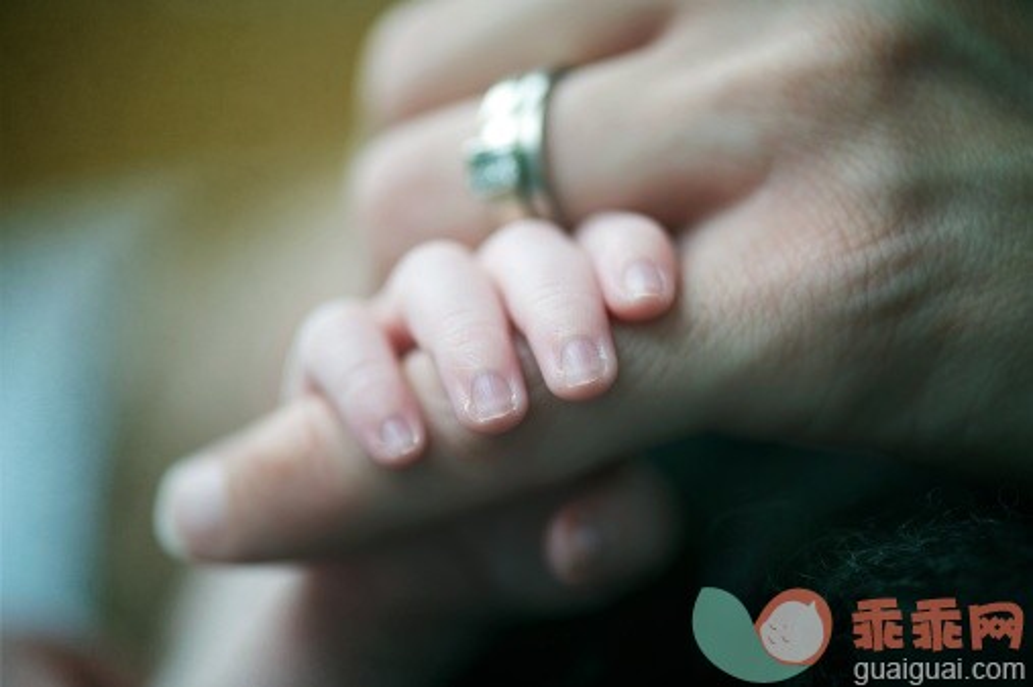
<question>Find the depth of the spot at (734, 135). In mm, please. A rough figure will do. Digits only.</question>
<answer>192</answer>
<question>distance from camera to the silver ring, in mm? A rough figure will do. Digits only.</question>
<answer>207</answer>
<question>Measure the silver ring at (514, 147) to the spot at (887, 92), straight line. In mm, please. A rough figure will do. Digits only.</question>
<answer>49</answer>
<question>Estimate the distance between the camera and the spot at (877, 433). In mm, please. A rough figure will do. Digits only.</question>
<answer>182</answer>
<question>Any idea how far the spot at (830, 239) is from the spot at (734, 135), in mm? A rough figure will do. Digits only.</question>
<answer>19</answer>
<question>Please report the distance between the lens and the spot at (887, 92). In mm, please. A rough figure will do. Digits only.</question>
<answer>186</answer>
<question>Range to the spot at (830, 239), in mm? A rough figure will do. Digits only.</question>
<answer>183</answer>
